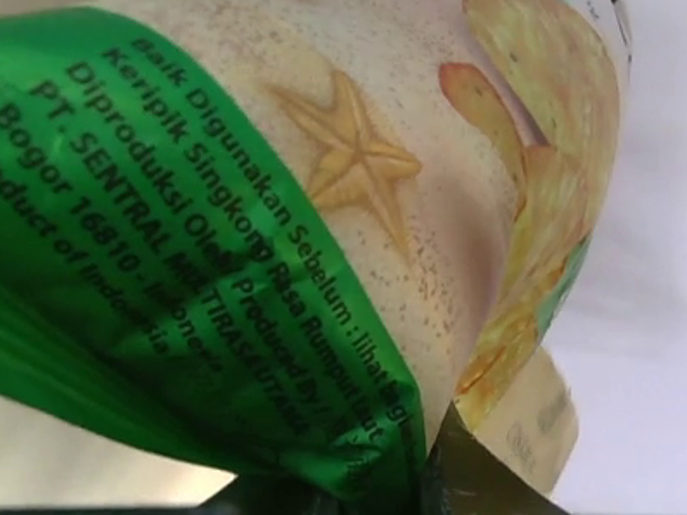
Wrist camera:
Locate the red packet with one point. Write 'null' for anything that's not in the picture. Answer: null
Can the camera see the green chips bag right now? Answer: Yep.
